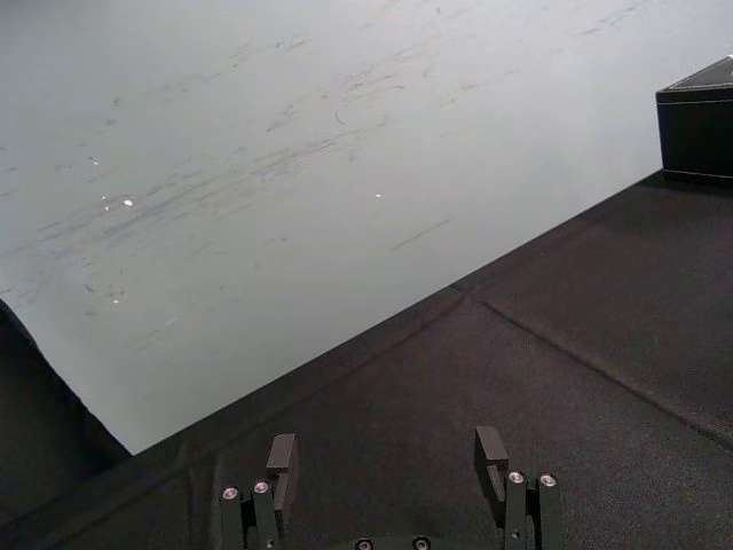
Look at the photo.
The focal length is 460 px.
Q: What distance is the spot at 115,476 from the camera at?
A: The scene depth at the spot at 115,476 is 19.1 in.
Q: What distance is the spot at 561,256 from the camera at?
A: The scene depth at the spot at 561,256 is 20.2 in.
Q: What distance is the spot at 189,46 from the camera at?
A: The scene depth at the spot at 189,46 is 22.0 in.
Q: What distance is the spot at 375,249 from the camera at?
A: The scene depth at the spot at 375,249 is 27.4 in.
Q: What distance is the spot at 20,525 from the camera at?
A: The scene depth at the spot at 20,525 is 18.6 in.
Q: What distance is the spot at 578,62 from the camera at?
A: The scene depth at the spot at 578,62 is 27.5 in.
